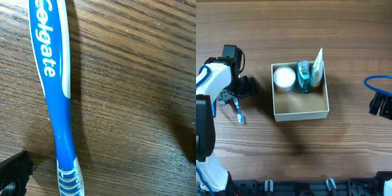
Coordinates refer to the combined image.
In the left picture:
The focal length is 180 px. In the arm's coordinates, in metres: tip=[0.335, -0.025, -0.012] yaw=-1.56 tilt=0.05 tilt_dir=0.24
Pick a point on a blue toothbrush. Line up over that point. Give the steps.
Blue toothbrush: pixel (59, 109)
Going straight down, the gripper lands at: (114, 158)
Error right in the image: about -0.023 m
Error up in the image: about 0.036 m
Image right, in the arm's axes = (cos(yaw), sin(yaw)) = (cos(-1.56), sin(-1.56)) = (0.011, -1.000)
Image up, in the arm's axes = (-sin(yaw), cos(yaw)) = (1.000, 0.011)
Move = error right * image right + error up * image up = -0.023 * (0.011, -1.000) + 0.036 * (1.000, 0.011) = (0.036, 0.023) m
Goal = tip + move = (0.335, -0.025) + (0.036, 0.023) = (0.371, -0.002) m
Length of the move = sqrt(0.036^2 + 0.023^2) = 0.043 m
Lined up to begin with (within 0.02 m)? 0.043 >= 0.02, so no
